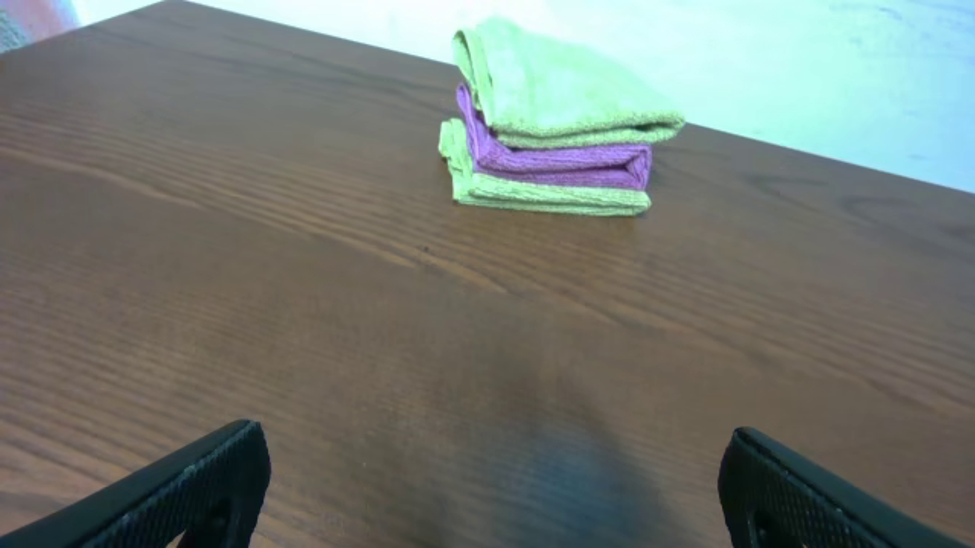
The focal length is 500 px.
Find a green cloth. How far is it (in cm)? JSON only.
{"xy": [559, 98], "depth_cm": 35.2}
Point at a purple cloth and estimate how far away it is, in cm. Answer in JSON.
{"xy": [611, 166], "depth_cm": 37.9}
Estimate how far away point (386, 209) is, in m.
0.370
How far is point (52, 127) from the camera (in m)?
0.385
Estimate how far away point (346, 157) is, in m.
0.414
